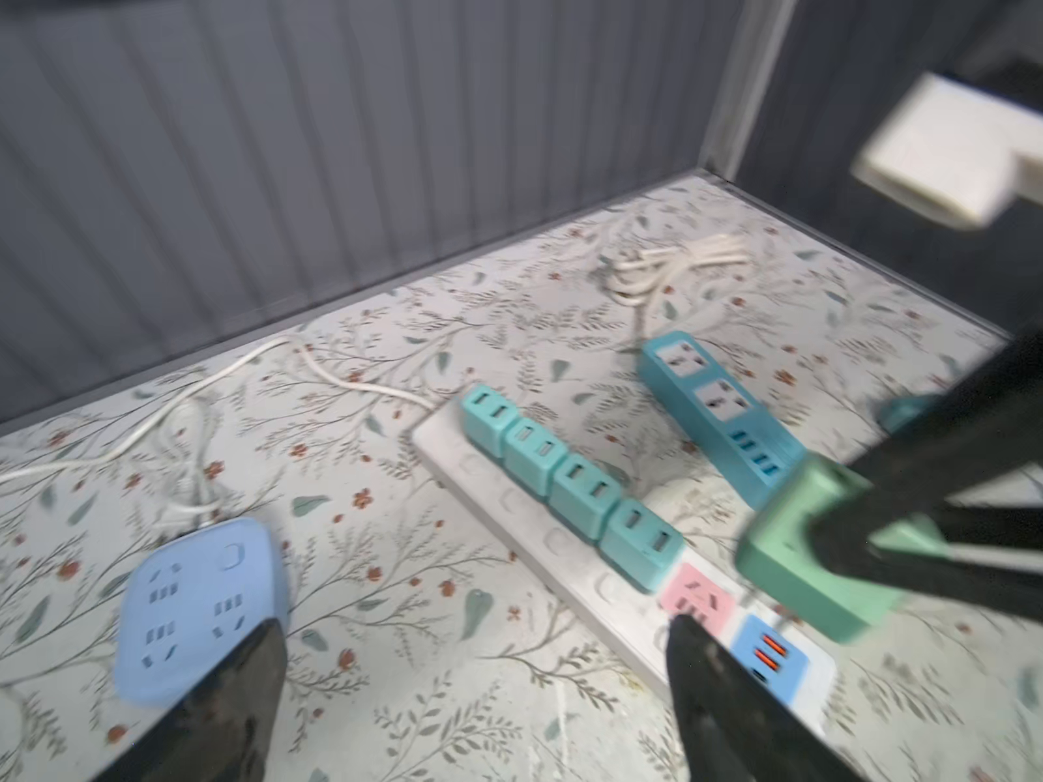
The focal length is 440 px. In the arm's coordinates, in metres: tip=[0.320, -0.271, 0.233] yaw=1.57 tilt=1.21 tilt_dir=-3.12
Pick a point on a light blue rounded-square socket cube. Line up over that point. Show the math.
Light blue rounded-square socket cube: at (537, 449)
Spot straight below the gripper: (498, 758)
Gap right in the picture ≈ 0.035 m
Gap up in the picture ≈ 0.146 m
Picture right, in the arm's axes = (cos(yaw), sin(yaw)) = (cos(1.57), sin(1.57)) = (0.001, 1.000)
Picture up, in the arm's axes = (-sin(yaw), cos(yaw)) = (-1.000, 0.001)
Move = gap right * picture right + gap up * picture up = 0.035 * (0.001, 1.000) + 0.146 * (-1.000, 0.001) = (-0.146, 0.035) m
Target = tip + move = (0.320, -0.271) + (-0.146, 0.035) = (0.174, -0.236) m
Distance to move = sqrt((-0.146)^2 + 0.035^2) = 0.150 m
Lined up already (within 0.02 m)? 0.150 >= 0.02, so no
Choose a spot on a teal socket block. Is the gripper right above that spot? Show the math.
Teal socket block: at (585, 495)
Spot straight below the gripper: (498, 758)
Gap right in the picture ≈ 0.061 m
Gap up in the picture ≈ 0.113 m
Picture right, in the arm's axes = (cos(yaw), sin(yaw)) = (cos(1.57), sin(1.57)) = (0.001, 1.000)
Picture up, in the arm's axes = (-sin(yaw), cos(yaw)) = (-1.000, 0.001)
Move = gap right * picture right + gap up * picture up = 0.061 * (0.001, 1.000) + 0.113 * (-1.000, 0.001) = (-0.113, 0.061) m
Target = tip + move = (0.320, -0.271) + (-0.113, 0.061) = (0.207, -0.210) m
Distance to move = sqrt((-0.113)^2 + 0.061^2) = 0.128 m
Lined up (within 0.02 m)? 0.128 >= 0.02, so no
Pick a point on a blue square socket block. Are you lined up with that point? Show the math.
Blue square socket block: at (755, 451)
Spot straight below the gripper: (498, 758)
Gap right in the picture ≈ 0.203 m
Gap up in the picture ≈ 0.166 m
Picture right, in the arm's axes = (cos(yaw), sin(yaw)) = (cos(1.57), sin(1.57)) = (0.001, 1.000)
Picture up, in the arm's axes = (-sin(yaw), cos(yaw)) = (-1.000, 0.001)
Move = gap right * picture right + gap up * picture up = 0.203 * (0.001, 1.000) + 0.166 * (-1.000, 0.001) = (-0.166, 0.203) m
Target = tip + move = (0.320, -0.271) + (-0.166, 0.203) = (0.154, -0.068) m
Distance to move = sqrt((-0.166)^2 + 0.203^2) = 0.262 m
Lined up (within 0.02 m)? 0.262 >= 0.02, so no
